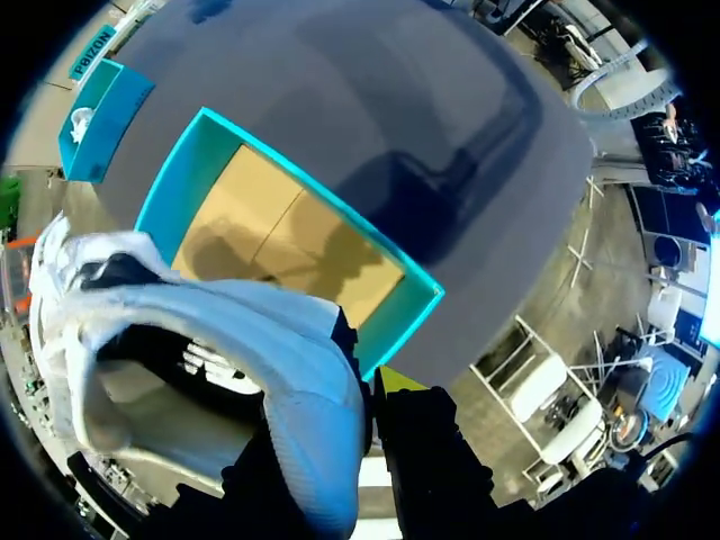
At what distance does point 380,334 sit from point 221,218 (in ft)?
1.043

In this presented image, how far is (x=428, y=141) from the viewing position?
0.344 m

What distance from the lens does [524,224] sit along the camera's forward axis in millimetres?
376

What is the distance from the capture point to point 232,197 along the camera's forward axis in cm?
34.3

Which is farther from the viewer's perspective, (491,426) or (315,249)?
(491,426)

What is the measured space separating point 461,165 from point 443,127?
0.251ft

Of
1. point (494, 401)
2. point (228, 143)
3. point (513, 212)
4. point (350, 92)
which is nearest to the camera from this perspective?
point (228, 143)

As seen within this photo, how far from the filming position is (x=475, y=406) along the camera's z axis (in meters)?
1.408

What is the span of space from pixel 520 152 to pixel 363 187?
33.5 cm

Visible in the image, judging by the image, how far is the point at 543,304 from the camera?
1265 mm

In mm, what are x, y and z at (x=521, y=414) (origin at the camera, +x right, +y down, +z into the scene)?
(884, 754, 897)

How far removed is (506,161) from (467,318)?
1.032 feet

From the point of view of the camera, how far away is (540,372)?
86.2 cm

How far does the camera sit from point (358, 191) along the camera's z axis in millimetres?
357

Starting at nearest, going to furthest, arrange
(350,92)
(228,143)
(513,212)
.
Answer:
1. (228,143)
2. (350,92)
3. (513,212)

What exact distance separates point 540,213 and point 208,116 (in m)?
0.587

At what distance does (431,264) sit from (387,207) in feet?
0.390

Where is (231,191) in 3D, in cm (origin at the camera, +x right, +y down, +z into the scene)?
(-21.3, -14.0, 34.1)

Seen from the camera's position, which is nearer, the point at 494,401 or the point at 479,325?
the point at 479,325

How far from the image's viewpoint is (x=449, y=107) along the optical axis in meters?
0.331

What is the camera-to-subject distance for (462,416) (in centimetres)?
142.1

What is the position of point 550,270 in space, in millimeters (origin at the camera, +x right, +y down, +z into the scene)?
(1300, -34, 1222)

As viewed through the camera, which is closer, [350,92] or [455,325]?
[350,92]
